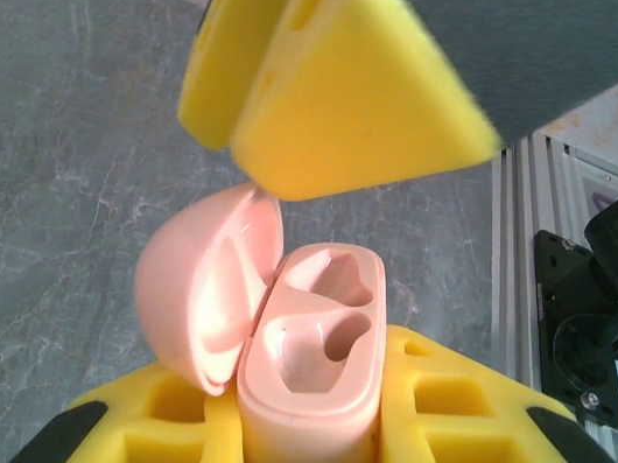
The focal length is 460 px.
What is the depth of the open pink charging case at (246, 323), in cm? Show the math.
True size ≈ 3.7 cm
Edges: (141, 323), (385, 323)
Size in pixels = 385 - 141 = 244 px
Depth = focal length · true size / size in pixels = 460 · 3.7 / 244 = 7.0 cm
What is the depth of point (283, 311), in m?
0.073
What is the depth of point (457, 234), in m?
0.485
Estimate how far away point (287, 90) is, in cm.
6.8
